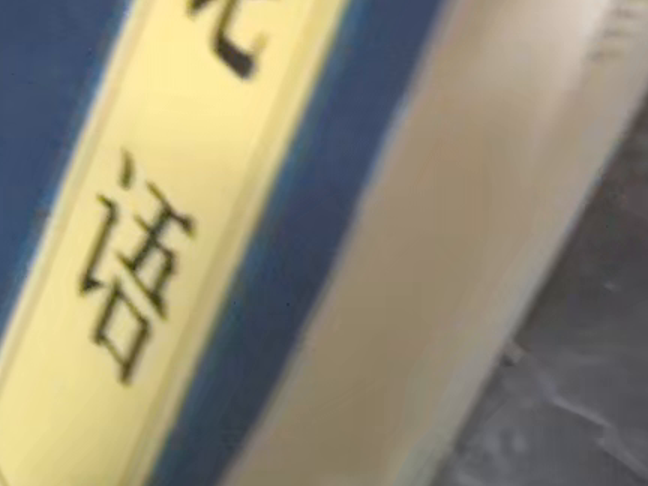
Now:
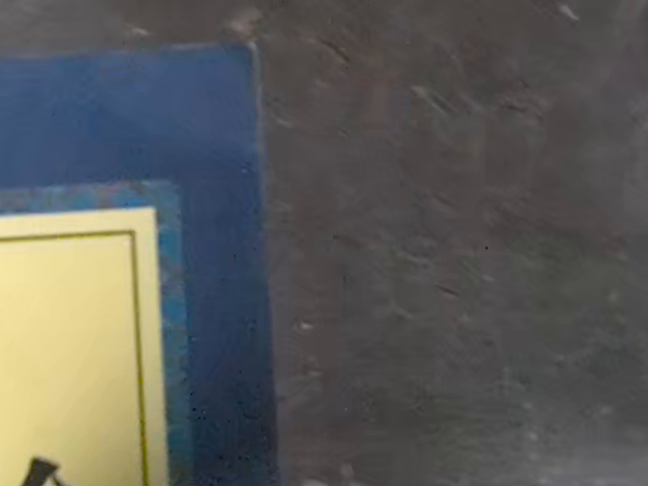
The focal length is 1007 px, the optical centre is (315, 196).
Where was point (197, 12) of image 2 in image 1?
out of view
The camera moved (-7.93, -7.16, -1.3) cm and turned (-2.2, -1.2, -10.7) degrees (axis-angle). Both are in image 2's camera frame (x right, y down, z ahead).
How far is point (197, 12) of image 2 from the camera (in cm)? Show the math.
Match in image 1: out of view, so can't triangulate
Depth by eye ~ 19.3 cm
